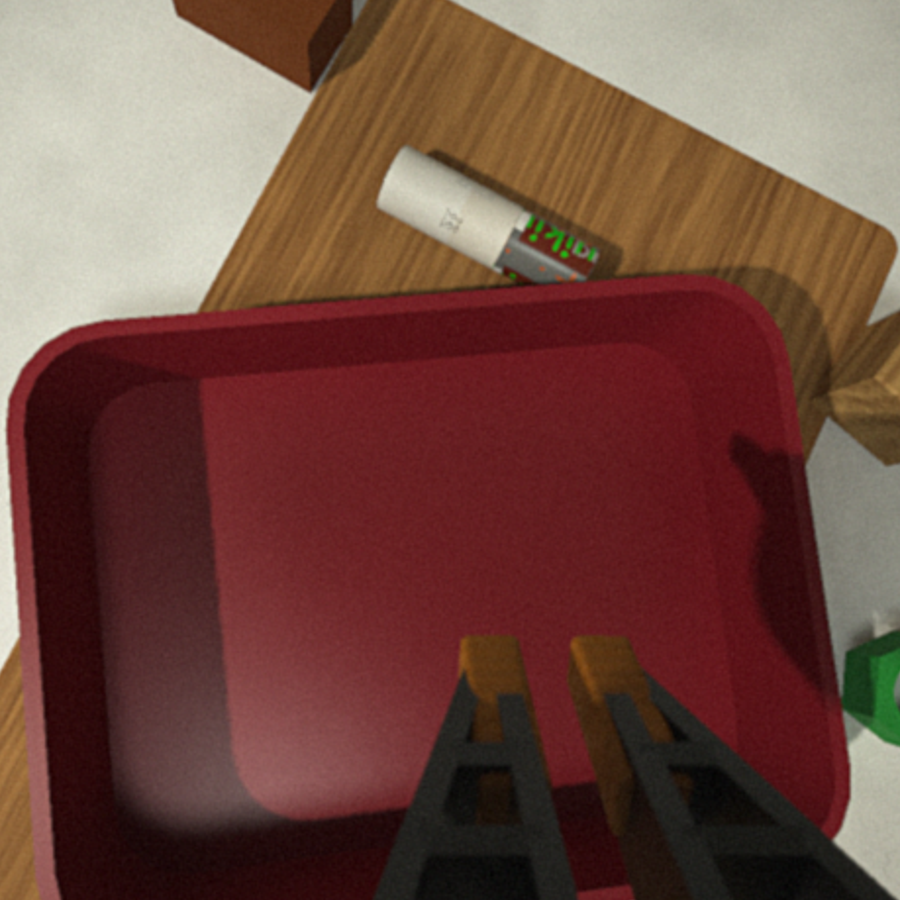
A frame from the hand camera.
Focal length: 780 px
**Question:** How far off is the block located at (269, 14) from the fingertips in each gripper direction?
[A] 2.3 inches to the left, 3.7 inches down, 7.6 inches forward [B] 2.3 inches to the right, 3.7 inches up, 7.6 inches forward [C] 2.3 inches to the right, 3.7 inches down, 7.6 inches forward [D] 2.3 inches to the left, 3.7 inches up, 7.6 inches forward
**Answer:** D

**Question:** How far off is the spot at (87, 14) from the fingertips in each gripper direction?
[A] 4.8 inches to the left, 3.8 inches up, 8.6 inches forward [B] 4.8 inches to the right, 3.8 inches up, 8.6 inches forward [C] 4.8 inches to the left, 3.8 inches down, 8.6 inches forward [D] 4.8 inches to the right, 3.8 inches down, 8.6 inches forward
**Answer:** A

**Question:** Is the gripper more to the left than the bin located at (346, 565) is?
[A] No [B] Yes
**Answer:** A

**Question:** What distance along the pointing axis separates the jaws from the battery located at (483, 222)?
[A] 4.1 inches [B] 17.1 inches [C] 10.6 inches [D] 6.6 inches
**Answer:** D

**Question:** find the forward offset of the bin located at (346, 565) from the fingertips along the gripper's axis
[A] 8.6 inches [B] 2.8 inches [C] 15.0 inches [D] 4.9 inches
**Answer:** D

